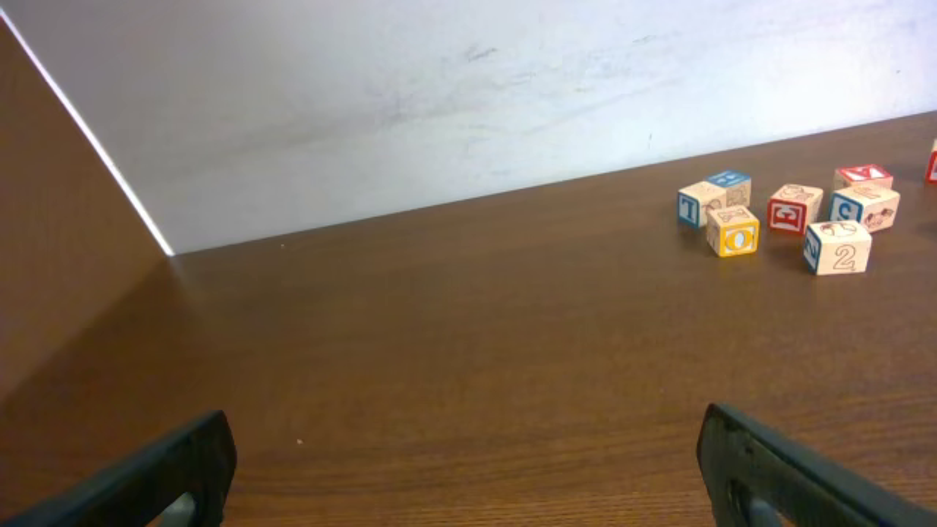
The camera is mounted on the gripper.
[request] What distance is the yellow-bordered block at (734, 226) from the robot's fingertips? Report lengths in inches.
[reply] 14.3
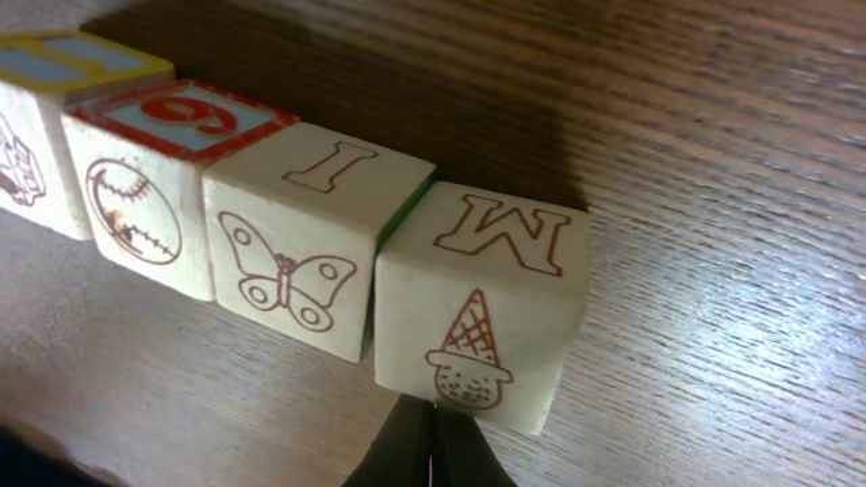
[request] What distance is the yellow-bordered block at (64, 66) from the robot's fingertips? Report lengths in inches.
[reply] 3.8
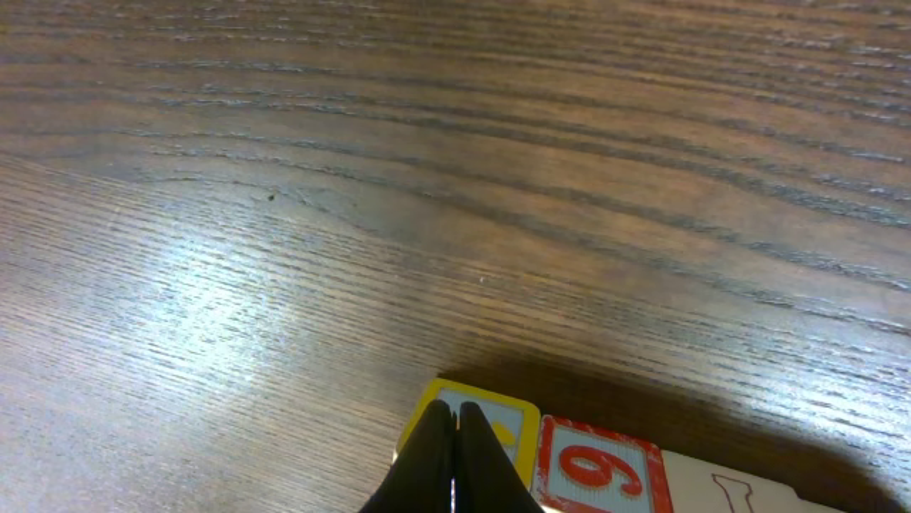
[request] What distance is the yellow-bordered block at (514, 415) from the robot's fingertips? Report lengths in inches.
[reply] 1.0
